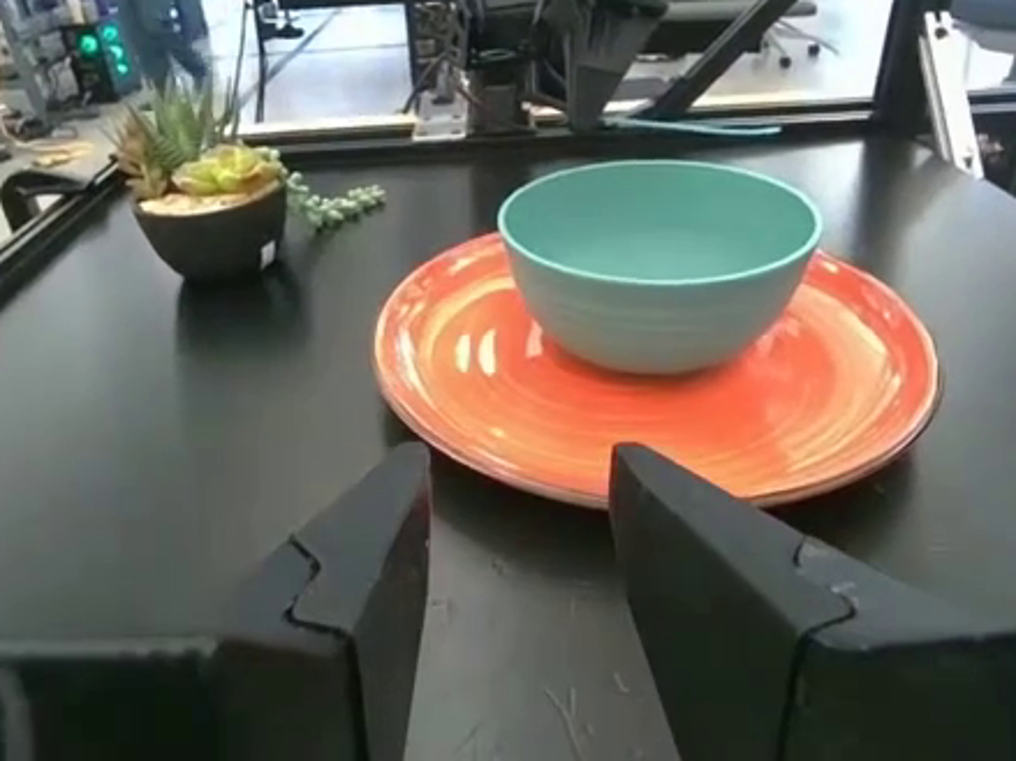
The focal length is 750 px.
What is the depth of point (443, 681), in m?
0.243
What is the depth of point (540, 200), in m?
0.399
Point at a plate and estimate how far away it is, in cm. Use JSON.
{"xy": [799, 429], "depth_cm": 31.6}
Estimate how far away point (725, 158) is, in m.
0.644
